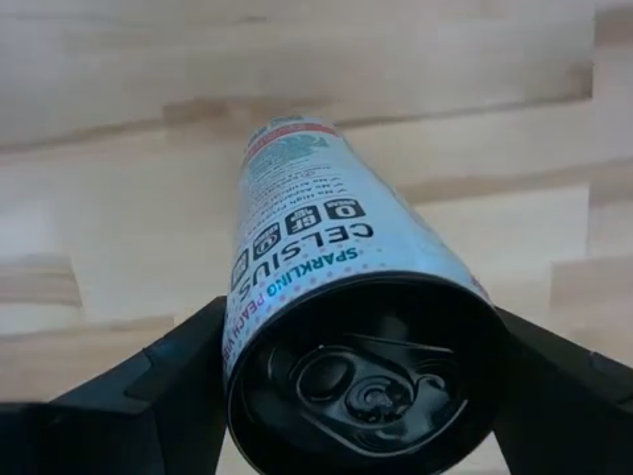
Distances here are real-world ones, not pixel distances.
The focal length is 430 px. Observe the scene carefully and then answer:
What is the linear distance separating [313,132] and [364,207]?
79 millimetres

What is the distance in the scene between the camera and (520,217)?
0.236 m

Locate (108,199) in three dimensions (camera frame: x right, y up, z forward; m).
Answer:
(-0.109, 0.020, 0.222)

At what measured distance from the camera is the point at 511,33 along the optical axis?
0.212m

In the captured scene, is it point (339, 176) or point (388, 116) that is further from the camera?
point (388, 116)

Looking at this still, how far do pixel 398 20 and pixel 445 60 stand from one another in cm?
3.0

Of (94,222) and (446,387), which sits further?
(94,222)

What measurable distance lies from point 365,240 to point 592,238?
21.8 cm

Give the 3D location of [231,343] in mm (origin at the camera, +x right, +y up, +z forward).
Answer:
(-15, -19, 77)

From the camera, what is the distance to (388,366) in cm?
8.0

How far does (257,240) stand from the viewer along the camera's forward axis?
0.312 ft

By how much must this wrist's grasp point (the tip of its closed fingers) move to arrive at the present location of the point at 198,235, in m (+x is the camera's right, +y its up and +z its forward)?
(-0.073, 0.021, 0.120)

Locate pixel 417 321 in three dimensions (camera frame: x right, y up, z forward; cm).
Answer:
(1.9, -1.5, 7.9)

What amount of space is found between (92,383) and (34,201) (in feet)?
0.650

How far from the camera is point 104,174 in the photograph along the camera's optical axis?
219mm

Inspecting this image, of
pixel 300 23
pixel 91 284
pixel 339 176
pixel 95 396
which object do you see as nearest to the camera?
pixel 95 396

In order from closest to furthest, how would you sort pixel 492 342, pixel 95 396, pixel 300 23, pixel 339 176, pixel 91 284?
pixel 95 396
pixel 492 342
pixel 339 176
pixel 300 23
pixel 91 284

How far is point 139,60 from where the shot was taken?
20.6 cm

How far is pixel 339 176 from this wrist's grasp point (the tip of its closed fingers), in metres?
0.036

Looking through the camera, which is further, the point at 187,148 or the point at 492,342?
the point at 187,148

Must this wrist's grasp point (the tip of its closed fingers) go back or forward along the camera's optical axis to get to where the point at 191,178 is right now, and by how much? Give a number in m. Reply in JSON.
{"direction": "forward", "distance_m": 0.113}

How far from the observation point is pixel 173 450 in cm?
6.3

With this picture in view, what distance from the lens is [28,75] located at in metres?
0.205

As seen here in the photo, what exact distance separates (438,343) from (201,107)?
17.7 cm

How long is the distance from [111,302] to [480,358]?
0.698 feet

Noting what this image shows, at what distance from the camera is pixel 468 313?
3.10 inches

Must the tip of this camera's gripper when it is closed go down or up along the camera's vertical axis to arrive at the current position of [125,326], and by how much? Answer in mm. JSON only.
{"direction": "down", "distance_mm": 30}
